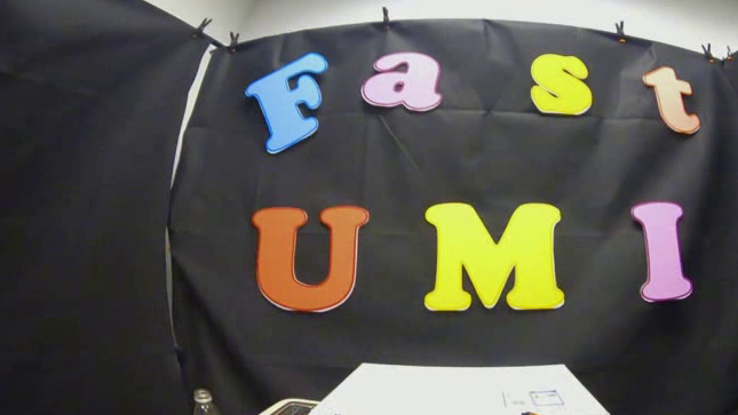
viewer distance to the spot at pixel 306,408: 564mm
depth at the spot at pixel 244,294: 874mm
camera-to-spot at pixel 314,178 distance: 961mm
